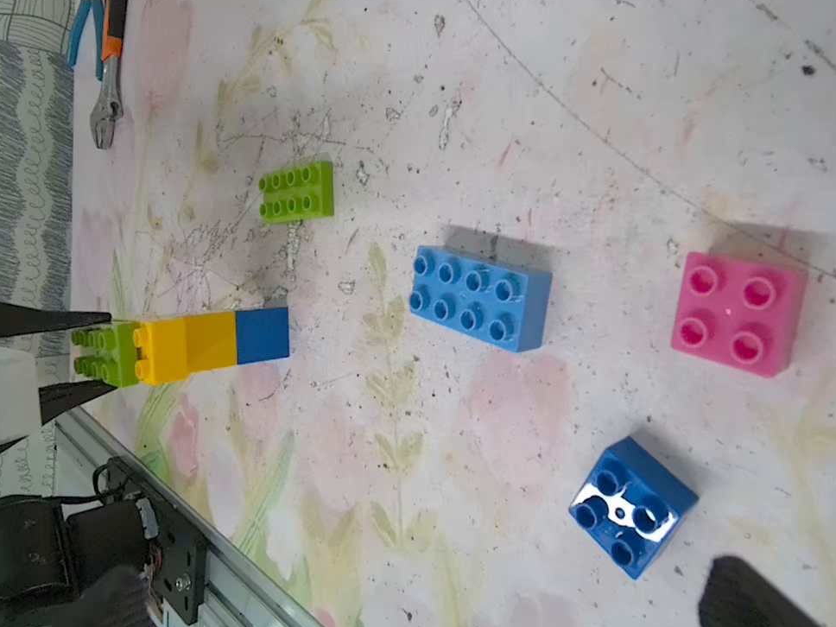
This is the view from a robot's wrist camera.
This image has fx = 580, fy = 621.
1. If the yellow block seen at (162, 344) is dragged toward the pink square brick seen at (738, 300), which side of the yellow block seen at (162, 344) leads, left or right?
right
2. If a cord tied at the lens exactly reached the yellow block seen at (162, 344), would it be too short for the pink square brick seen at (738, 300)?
no
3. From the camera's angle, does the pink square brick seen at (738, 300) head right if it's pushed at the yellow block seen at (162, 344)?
no
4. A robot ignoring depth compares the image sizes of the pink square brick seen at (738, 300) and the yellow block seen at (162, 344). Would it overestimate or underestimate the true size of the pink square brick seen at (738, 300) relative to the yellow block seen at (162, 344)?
overestimate
